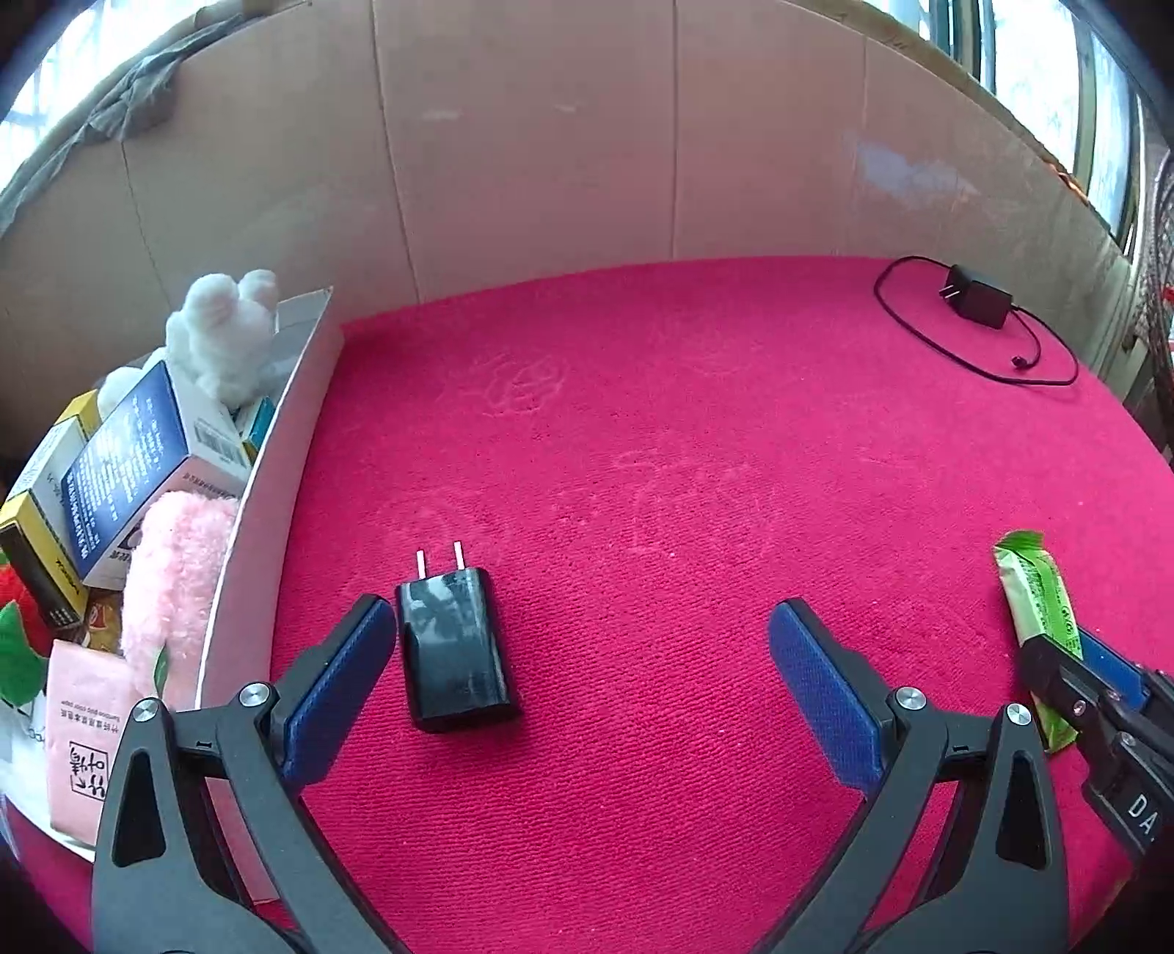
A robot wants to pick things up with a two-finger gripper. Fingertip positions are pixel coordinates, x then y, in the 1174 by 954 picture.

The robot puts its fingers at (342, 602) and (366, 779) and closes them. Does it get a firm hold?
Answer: No

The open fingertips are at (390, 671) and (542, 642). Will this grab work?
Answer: Yes

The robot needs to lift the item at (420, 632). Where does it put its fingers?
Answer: [[385, 676], [547, 641]]

